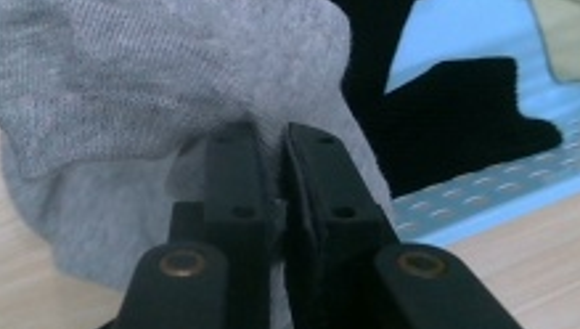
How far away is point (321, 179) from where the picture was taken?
0.091 metres

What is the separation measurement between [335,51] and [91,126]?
0.054 meters

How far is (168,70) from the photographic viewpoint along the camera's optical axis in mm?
102

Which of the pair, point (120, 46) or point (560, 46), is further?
point (560, 46)

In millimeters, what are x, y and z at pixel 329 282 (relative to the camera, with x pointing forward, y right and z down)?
(82, 5, 16)

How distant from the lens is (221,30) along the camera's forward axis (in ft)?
0.352

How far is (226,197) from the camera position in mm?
83

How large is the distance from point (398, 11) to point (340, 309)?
0.227m

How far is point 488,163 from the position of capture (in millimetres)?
267

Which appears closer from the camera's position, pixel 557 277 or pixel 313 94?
pixel 313 94

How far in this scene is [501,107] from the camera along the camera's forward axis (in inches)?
11.51

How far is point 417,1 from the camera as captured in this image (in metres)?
0.291

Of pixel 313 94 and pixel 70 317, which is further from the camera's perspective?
pixel 70 317

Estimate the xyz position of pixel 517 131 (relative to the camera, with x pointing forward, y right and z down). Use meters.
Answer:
(0.274, 0.102, -0.015)

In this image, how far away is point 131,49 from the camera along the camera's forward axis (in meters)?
0.097

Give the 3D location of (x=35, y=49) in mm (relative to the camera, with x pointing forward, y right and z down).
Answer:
(94, -44, -20)

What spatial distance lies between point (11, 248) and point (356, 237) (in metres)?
0.218

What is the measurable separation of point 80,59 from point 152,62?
0.041ft

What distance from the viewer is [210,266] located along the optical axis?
70 millimetres

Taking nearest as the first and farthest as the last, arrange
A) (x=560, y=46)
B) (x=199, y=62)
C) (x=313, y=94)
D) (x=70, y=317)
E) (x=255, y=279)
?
(x=255, y=279)
(x=199, y=62)
(x=313, y=94)
(x=70, y=317)
(x=560, y=46)

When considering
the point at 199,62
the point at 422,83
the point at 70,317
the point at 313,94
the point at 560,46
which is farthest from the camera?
the point at 560,46

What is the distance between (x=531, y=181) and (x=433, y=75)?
7.7 centimetres

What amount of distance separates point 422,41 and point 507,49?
47 mm
